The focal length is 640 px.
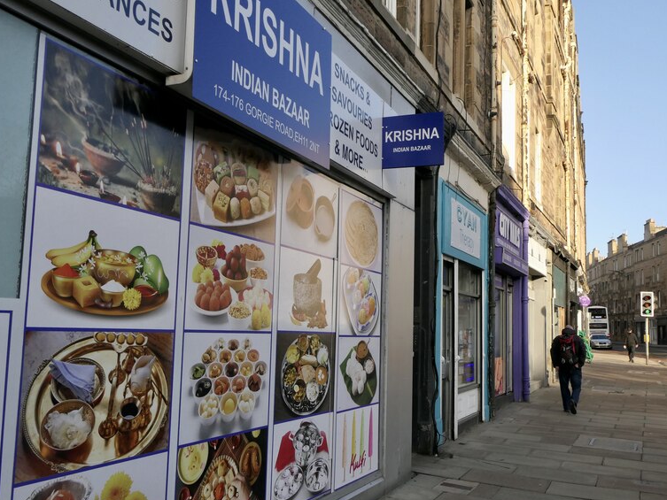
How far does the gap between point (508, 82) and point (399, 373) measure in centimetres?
1044

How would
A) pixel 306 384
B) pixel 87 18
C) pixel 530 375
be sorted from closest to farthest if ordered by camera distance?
pixel 87 18 < pixel 306 384 < pixel 530 375

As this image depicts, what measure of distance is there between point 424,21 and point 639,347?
224ft

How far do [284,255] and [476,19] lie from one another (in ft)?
27.9

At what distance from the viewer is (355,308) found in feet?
20.1

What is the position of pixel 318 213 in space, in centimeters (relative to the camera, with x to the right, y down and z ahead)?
(-13, -31, 550)

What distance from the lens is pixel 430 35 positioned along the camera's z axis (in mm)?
9216

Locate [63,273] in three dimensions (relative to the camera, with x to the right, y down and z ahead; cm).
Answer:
(-126, 11, 297)

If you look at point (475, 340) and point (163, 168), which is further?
point (475, 340)

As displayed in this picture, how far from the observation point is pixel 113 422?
3259mm

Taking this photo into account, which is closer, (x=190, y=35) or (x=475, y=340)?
(x=190, y=35)

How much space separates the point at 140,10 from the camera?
3239 millimetres

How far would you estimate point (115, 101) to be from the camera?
3.28 meters

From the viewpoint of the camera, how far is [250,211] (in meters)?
4.52

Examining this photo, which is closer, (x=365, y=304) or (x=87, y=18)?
(x=87, y=18)

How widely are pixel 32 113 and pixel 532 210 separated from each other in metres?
16.5

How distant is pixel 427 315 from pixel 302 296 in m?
3.59

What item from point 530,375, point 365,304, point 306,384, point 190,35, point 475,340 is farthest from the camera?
point 530,375

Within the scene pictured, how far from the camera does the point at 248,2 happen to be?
4.09m

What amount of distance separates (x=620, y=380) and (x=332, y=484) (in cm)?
1891

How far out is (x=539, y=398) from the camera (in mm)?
15820

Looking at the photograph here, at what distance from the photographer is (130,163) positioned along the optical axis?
337 cm

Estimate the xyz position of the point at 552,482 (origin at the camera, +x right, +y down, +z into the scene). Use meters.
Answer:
(2.40, 2.55, 6.99)
